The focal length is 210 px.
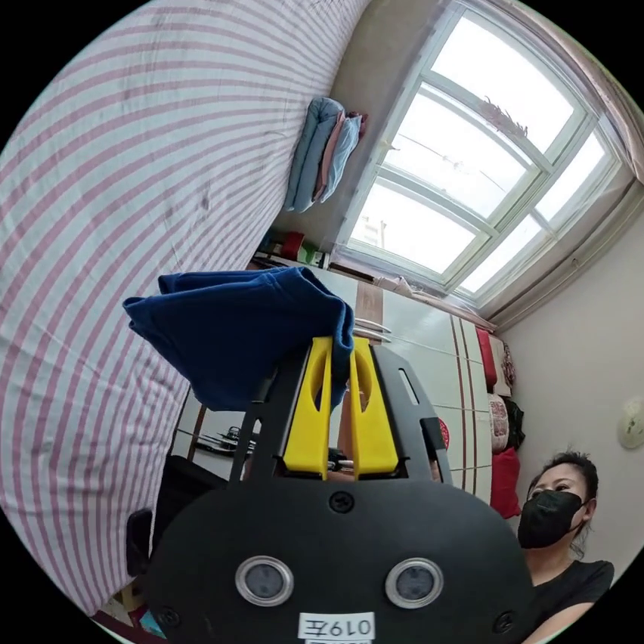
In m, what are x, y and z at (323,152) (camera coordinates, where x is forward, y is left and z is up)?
(1.003, 0.007, 0.974)

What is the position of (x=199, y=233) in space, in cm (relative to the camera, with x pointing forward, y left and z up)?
(43.5, 28.9, 21.3)

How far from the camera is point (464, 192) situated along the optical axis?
1538mm

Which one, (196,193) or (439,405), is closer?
(196,193)

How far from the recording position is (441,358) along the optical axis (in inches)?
63.50

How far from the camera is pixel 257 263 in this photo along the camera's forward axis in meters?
1.476

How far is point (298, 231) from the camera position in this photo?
199.3 cm

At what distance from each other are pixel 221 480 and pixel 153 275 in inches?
41.97

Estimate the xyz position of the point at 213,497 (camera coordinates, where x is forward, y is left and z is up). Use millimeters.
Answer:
(42, 32, -48)

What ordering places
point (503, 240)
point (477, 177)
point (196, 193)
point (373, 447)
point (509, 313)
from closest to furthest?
point (373, 447) → point (196, 193) → point (477, 177) → point (503, 240) → point (509, 313)

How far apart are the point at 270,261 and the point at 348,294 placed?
0.724 m

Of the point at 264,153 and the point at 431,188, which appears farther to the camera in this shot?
the point at 431,188

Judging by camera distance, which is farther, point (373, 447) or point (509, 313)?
point (509, 313)

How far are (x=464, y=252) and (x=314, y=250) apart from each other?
167.0cm

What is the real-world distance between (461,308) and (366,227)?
54.34 inches

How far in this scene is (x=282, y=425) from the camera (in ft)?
0.232

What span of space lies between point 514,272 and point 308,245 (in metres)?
2.299

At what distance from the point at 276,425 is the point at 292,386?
0.79 inches

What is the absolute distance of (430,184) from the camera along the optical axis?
1598mm

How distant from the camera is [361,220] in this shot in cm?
207.5

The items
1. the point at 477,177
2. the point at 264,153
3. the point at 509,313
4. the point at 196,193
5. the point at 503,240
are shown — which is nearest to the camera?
the point at 196,193

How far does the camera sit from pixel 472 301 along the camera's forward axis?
2.275 m

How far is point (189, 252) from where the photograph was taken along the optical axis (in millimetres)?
418
